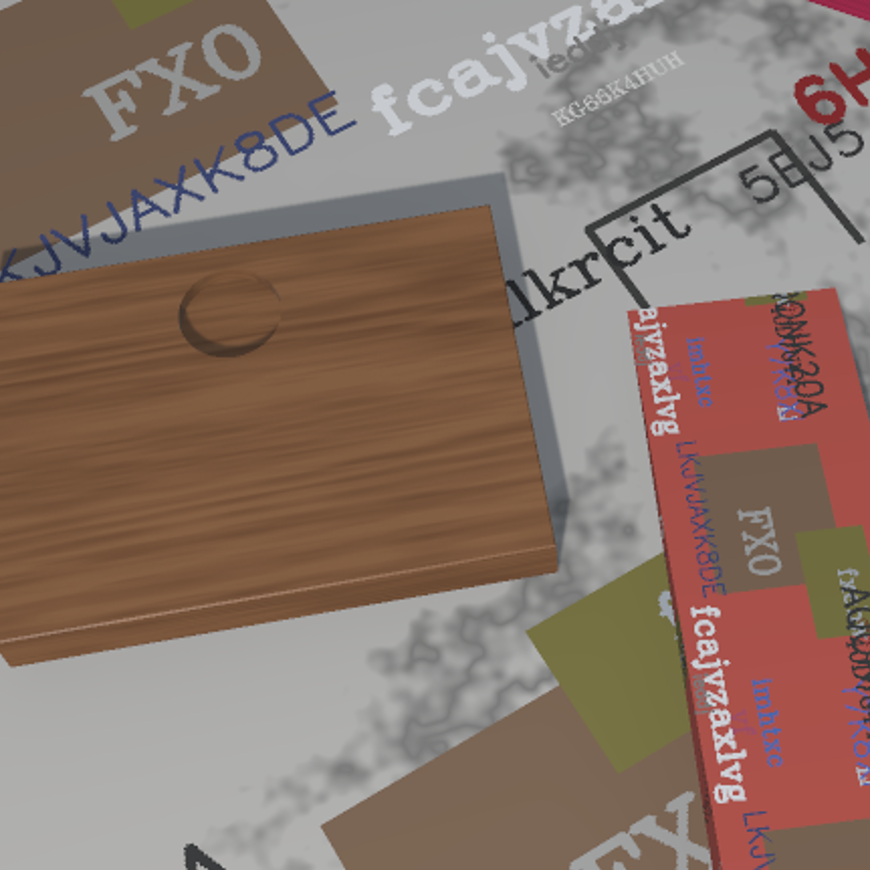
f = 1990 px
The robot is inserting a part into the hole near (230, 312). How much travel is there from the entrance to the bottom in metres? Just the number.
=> 0.005
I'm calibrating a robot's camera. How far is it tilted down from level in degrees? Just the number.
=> 62
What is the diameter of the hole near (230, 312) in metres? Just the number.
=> 0.030
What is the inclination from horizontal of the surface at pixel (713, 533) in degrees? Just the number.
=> 9
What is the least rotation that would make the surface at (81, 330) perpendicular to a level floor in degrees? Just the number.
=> 90
